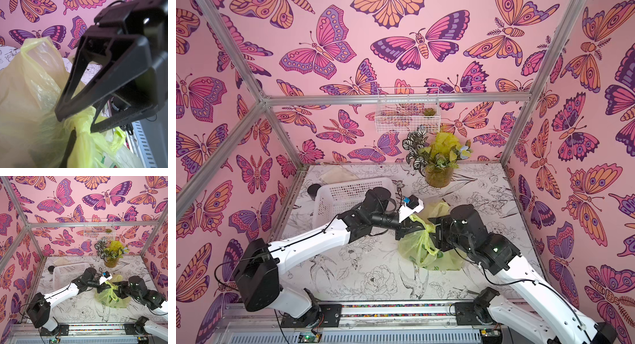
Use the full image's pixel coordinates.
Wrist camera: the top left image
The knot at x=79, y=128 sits 10 millimetres from the gripper's fingertips.
